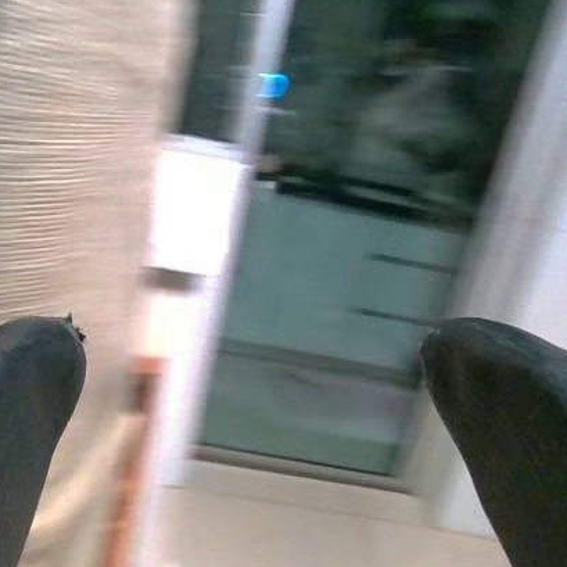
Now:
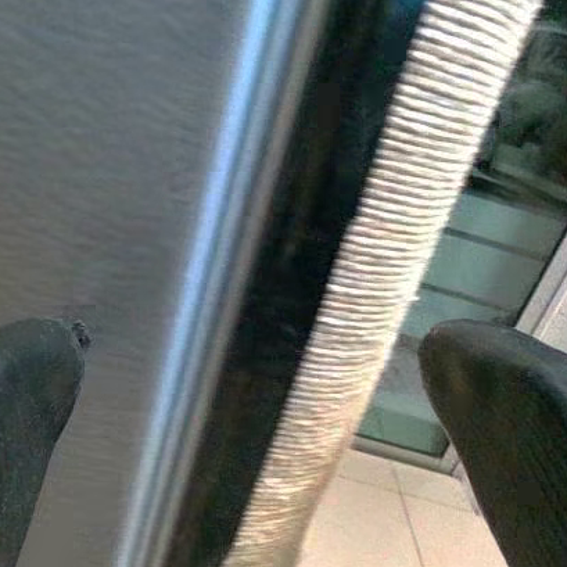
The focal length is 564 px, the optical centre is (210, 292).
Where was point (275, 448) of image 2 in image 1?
out of view
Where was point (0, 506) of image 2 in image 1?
on the gripper
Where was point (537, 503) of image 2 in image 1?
on the gripper
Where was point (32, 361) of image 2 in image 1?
on the gripper
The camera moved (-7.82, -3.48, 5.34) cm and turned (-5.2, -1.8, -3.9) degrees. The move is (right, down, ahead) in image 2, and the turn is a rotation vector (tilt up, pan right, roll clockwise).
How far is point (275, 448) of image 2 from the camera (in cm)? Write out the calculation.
In image 1: out of view, so can't triangulate
Depth ≈ 11.6 cm
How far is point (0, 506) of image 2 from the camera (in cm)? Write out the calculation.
In image 1: it moves with the camera, so can't triangulate
Depth ≈ 6.8 cm
